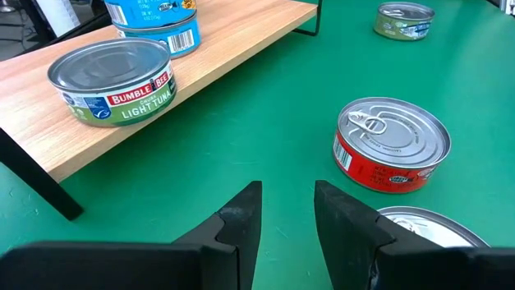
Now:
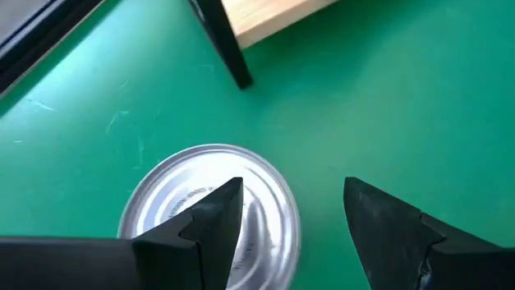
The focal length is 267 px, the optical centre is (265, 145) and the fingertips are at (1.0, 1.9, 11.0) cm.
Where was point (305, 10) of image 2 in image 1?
[112, 141]
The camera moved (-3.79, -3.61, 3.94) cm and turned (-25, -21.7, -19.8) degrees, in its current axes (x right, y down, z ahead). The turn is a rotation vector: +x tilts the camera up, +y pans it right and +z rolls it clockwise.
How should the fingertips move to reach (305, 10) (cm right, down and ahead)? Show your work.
Same point in image 1: (112, 141)
Lens distortion: small
Without the rotation = (112, 141) rotated by (25, 21.7, 19.8) degrees = (245, -12)
Shift in x = 245 - 305 = -60 px
Pixels from centre = 245 - 265 = -20 px
Depth = (focal length * move right - pixels from centre * move ahead) / shift = (267 * (-3.79) - (-20) * 3.94) / (-60) = (-1011.93 - (-78.8)) / (-60) = -933.13 / (-60) = 15.6 cm
Right of the camera = (x - centre x) * depth / focal length = (305 - 265) * 15.6 / 267 = 2.3 cm
Down from the camera = (y - centre y) * depth / focal length = (10 - 145) * 15.6 / 267 = -7.9 cm
Offset = (right, down, depth) - fingertips = (2.3, -7.9, 15.6) - (1.0, 1.9, 11.0) = (1.3, -9.8, 4.6) cm
Between the fingers? no
